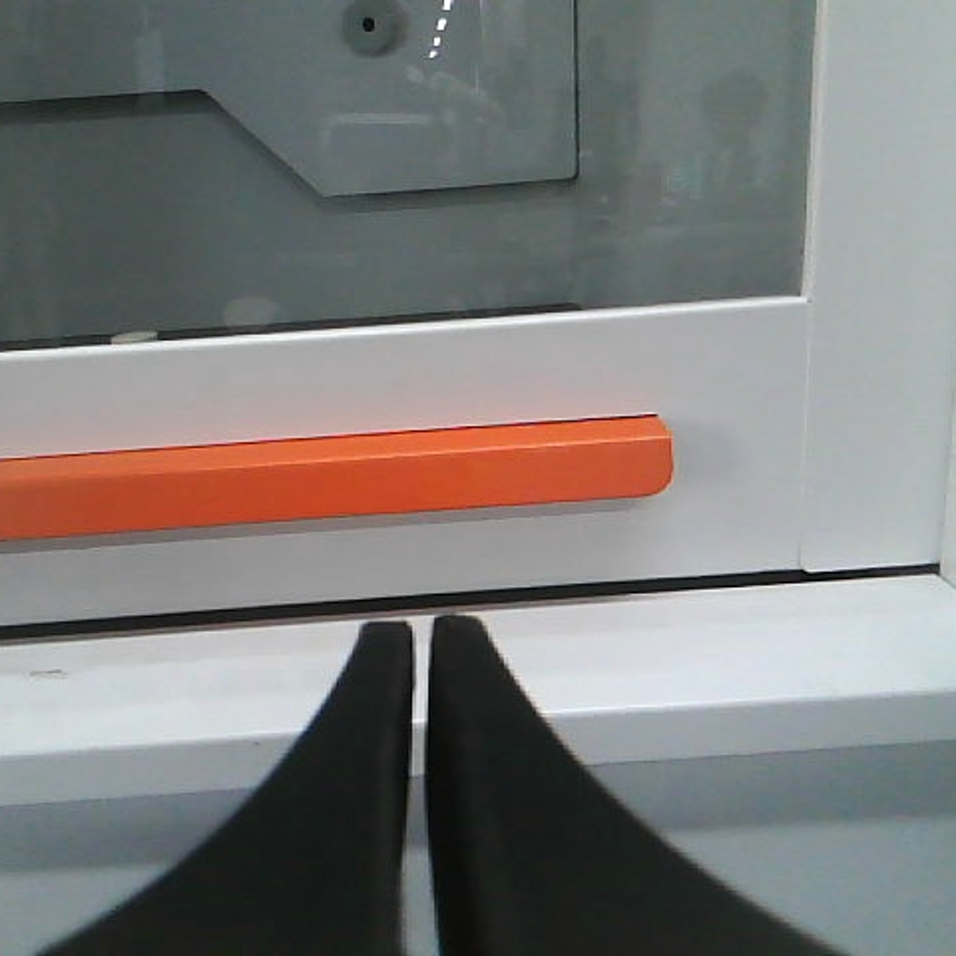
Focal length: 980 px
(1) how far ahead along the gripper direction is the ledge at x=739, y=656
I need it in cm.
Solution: It's 18.5cm.
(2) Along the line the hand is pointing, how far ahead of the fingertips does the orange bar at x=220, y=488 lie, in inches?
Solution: I'd say 8.0in.
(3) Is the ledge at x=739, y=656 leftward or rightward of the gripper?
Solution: Easy: right.
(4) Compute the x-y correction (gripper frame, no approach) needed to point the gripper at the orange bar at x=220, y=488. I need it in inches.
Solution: Shift 2.7in to the left and 2.4in down.
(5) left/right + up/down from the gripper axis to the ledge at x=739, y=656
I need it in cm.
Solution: Move 10.9cm to the right and 11.6cm down.
